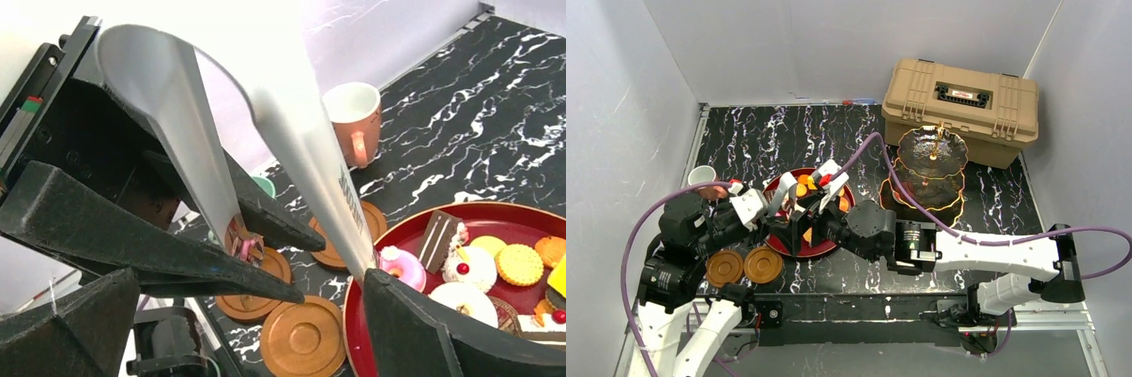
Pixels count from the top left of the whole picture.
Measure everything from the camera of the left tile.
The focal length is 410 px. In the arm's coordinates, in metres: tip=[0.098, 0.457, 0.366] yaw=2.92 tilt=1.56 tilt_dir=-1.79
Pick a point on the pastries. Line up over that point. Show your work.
Pastries: pixel (518, 266)
Spot straight below the gripper: (247, 277)
Gap right in the picture ≈ 0.192 m
Gap up in the picture ≈ 0.166 m
Picture right, in the arm's axes = (cos(yaw), sin(yaw)) = (cos(2.92), sin(2.92)) = (-0.976, 0.220)
Picture up, in the arm's axes = (-sin(yaw), cos(yaw)) = (-0.220, -0.976)
Move = gap right × picture right + gap up × picture up = 0.192 × (-0.976, 0.220) + 0.166 × (-0.220, -0.976) = (-0.224, -0.120) m
New position = tip + move = (0.098, 0.457) + (-0.224, -0.120) = (-0.126, 0.337) m
Length of the move = √((-0.224)² + (-0.120)²) = 0.254 m
Lined up before the move (within 0.02 m)? 0.254 ≥ 0.02, so no
